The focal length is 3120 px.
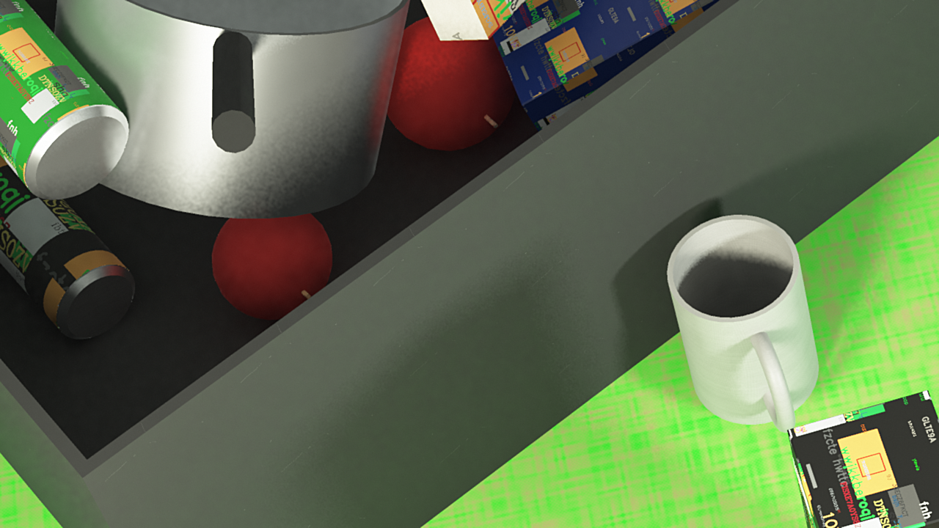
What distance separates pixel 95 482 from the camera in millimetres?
1524

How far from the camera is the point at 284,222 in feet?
5.845

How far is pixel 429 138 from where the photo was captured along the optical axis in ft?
6.018

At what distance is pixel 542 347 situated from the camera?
1.693 m

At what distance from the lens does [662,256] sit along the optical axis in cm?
171.1

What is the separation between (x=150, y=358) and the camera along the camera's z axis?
1827mm

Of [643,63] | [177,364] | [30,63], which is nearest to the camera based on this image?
[643,63]

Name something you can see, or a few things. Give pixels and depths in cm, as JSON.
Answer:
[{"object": "mug", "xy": [753, 347], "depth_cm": 166.3}]

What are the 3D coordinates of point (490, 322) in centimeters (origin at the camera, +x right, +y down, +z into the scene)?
(1.1, 3.1, 164.8)

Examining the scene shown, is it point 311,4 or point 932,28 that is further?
point 311,4

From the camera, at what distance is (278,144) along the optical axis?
1.727 meters

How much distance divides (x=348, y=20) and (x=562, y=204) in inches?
11.41

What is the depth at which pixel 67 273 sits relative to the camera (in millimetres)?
1809

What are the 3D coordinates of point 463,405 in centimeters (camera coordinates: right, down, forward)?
(-0.3, 7.6, 167.9)

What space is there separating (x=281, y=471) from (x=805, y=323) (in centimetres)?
29.8

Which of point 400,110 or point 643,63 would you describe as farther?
point 400,110

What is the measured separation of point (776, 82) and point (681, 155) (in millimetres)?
67

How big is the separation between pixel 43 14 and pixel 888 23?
51.5 centimetres
